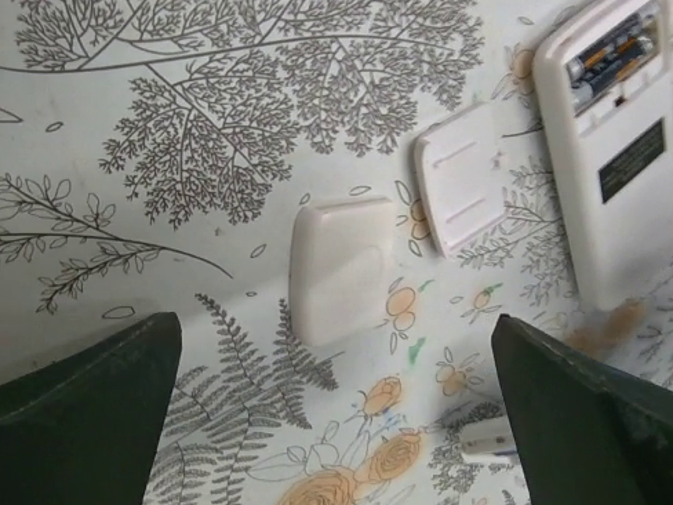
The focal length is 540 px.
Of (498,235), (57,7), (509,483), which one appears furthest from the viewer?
(509,483)

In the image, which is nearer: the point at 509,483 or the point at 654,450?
the point at 654,450

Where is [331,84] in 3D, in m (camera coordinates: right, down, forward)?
(-0.001, -0.048, 0.156)

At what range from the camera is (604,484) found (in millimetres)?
87

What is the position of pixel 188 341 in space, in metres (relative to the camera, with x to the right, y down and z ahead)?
(-0.046, 0.028, 0.167)

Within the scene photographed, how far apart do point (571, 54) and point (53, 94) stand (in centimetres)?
15.3

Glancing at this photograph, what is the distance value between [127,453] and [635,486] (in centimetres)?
9.6

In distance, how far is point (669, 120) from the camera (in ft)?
0.686

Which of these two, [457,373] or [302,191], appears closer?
[302,191]

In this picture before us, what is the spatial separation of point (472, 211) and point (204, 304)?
10.2 centimetres

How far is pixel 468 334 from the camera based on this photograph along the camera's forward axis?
0.231m

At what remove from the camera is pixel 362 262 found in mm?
181

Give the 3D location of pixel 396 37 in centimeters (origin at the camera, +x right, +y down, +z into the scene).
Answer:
(1.8, -6.3, 16.0)

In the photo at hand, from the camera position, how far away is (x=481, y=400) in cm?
25.5

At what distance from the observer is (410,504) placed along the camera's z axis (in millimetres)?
262

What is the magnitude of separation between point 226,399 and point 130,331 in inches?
2.64

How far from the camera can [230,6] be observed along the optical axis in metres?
0.136

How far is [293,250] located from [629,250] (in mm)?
152

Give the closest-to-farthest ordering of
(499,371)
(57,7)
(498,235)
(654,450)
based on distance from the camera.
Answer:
(654,450) < (57,7) < (499,371) < (498,235)

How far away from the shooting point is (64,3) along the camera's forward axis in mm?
119

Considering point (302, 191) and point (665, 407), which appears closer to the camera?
point (665, 407)

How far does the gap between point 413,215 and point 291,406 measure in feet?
0.270

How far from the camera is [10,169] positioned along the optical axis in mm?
127
